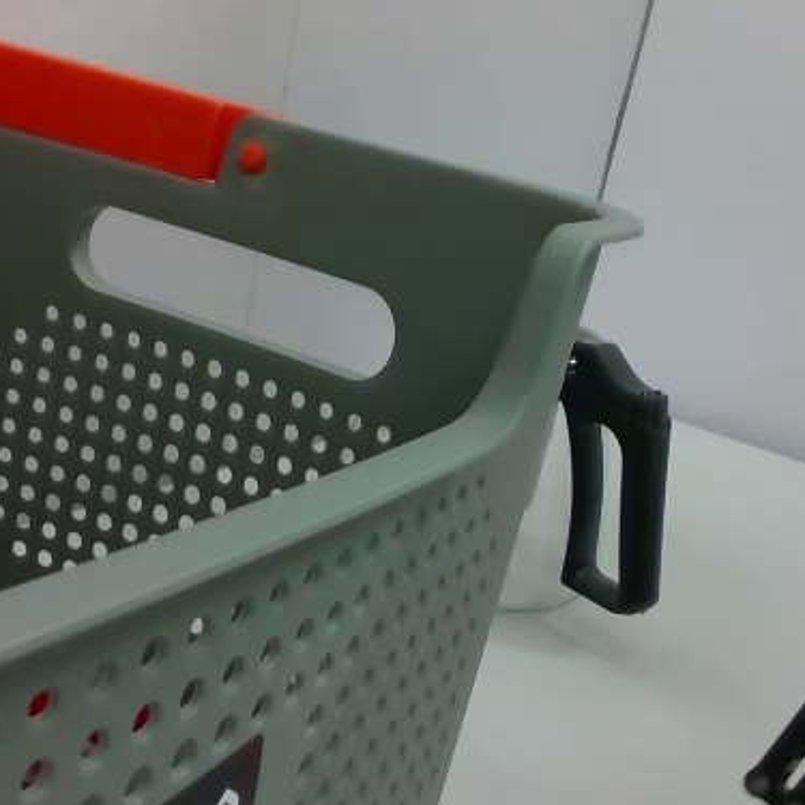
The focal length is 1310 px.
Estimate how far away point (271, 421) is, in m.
0.39
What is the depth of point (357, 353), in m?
0.74
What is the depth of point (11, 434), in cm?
42.8
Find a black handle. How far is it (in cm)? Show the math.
Location: (599, 396)
Edges: (615, 346), (615, 610)
Size in the image = 610 − 346 = 264 px
Physical size ≈ 10.6 cm
Distance from the camera = focal length × physical size / size in the image = 1310 × 10.6 / 264 = 52.6 cm
